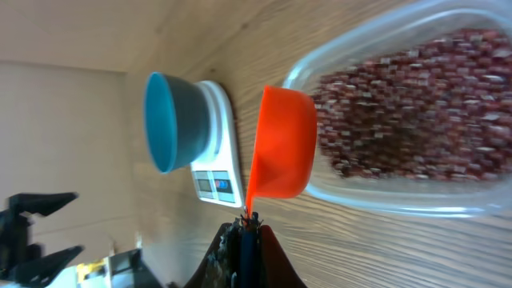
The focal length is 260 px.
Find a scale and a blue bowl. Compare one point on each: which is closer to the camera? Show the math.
Scale: at (216, 168), depth ≈ 44.7 cm
Blue bowl: at (177, 119), depth ≈ 35.9 cm
Depths: 35.9 < 44.7
Closer to the camera: blue bowl
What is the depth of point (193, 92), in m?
0.398
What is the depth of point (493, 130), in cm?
14.5
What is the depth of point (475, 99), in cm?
15.2
